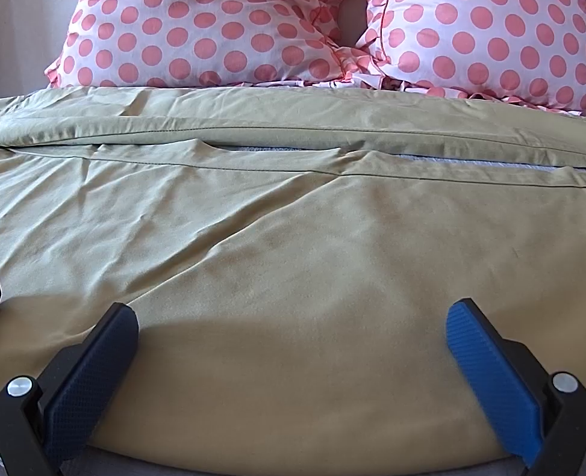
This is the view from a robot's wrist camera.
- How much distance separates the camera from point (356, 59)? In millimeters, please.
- About 463 millimeters from the camera.
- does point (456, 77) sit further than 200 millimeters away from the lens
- Yes
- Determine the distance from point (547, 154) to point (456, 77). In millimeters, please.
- They're about 201 millimeters apart.
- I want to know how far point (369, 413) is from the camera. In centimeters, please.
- About 9 centimeters from the camera.
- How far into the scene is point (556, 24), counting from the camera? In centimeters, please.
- About 32 centimeters from the camera.
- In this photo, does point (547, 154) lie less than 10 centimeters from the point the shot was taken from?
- No
